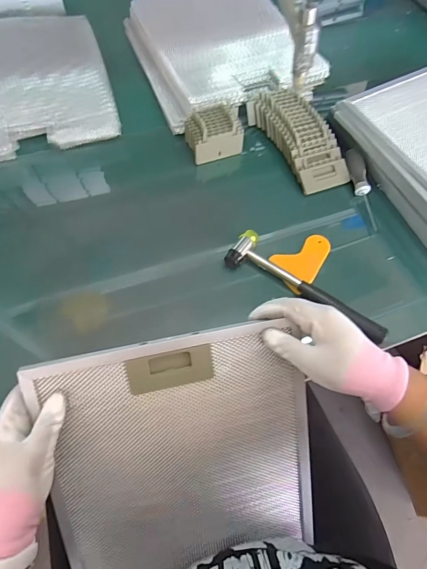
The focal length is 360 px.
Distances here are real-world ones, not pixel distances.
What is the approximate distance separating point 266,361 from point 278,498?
189 mm

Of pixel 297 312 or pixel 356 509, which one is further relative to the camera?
pixel 356 509

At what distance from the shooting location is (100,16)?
0.801m

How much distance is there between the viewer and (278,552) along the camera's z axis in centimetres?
30.6

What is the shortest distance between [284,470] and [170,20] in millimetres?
810

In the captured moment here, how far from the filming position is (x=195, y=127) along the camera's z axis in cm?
59.8

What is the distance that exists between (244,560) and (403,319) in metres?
0.917

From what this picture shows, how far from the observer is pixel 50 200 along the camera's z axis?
3.883ft

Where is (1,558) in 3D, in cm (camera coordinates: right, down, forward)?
(-17.6, 22.7, 30.0)

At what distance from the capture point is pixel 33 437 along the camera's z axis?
32.3cm

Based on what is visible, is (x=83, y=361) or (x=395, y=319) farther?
(x=395, y=319)

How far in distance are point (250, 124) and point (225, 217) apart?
443mm

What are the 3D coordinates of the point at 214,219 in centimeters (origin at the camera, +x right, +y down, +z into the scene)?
(0.4, -19.7, 108.9)

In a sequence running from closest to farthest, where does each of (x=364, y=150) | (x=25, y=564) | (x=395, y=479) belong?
(x=25, y=564)
(x=364, y=150)
(x=395, y=479)

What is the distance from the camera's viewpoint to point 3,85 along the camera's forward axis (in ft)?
2.006

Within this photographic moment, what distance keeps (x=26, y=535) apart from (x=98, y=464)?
0.283 feet

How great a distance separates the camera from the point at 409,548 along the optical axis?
3.344 feet

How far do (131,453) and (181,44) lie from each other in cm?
71.9

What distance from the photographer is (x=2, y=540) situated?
29.9cm

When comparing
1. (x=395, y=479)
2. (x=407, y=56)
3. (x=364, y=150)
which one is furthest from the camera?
(x=395, y=479)

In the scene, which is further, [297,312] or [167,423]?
[167,423]

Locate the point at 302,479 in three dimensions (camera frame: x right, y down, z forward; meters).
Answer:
(0.106, 0.233, 0.430)

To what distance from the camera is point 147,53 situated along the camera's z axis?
708 mm
